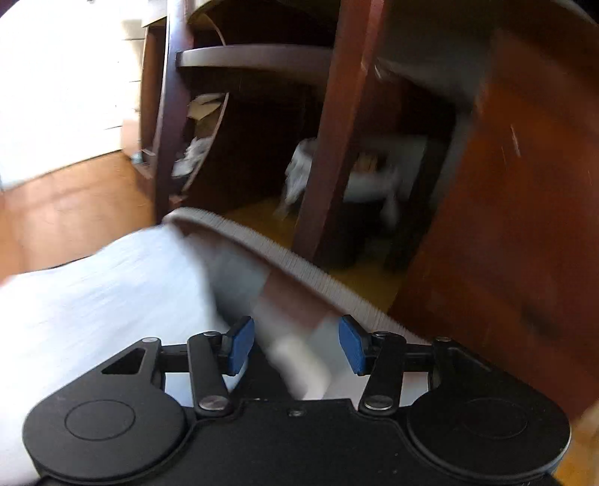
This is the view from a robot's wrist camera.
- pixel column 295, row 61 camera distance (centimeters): 20.9
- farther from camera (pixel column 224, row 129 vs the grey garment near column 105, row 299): pixel column 224, row 129
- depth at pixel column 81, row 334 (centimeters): 13.6
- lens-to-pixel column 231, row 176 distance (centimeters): 65.9
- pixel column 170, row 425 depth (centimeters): 5.0
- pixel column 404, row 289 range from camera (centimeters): 30.5
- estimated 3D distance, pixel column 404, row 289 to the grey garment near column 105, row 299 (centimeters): 29.6
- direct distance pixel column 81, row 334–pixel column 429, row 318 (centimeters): 33.6
